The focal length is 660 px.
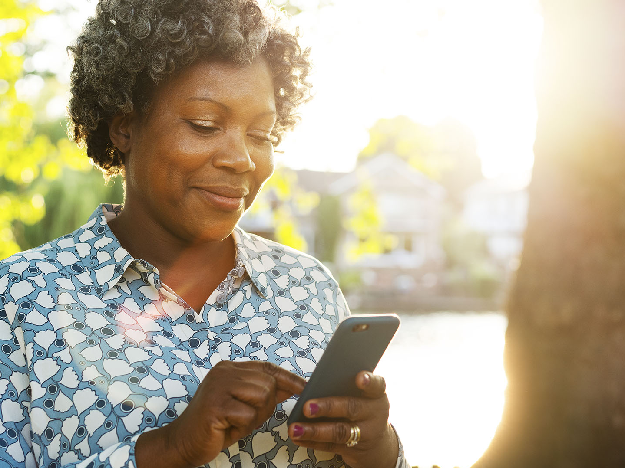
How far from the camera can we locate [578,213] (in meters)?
4.27

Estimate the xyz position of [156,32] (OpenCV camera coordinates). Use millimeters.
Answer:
(-419, -540, 1764)

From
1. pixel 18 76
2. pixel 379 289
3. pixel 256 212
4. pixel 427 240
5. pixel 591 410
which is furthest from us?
pixel 427 240

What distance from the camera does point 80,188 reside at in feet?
71.3

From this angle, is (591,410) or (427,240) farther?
(427,240)

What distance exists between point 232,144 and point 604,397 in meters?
3.47

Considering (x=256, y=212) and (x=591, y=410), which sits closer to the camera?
(x=591, y=410)

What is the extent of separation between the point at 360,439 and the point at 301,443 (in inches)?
6.0

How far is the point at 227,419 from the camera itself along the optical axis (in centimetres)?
134

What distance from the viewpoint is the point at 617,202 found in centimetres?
414

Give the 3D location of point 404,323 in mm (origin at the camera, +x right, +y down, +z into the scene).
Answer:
(3717, 3631, 26802)

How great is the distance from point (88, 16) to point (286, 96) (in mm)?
640

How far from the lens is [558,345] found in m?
4.33

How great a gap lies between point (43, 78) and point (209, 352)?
18.5 meters

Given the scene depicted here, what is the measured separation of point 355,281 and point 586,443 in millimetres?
31271

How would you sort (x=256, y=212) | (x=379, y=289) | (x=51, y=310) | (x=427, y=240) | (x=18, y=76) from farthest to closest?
(x=427, y=240) → (x=379, y=289) → (x=256, y=212) → (x=18, y=76) → (x=51, y=310)

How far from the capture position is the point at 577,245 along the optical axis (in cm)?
428

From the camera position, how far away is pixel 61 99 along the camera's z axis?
15.4m

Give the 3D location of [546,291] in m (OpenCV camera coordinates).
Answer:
(1.55, 0.38, 4.39)

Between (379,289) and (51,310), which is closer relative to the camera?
(51,310)

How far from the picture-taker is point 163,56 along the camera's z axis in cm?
173

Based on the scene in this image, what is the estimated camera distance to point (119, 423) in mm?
1499

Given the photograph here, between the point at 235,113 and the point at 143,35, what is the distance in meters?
0.33
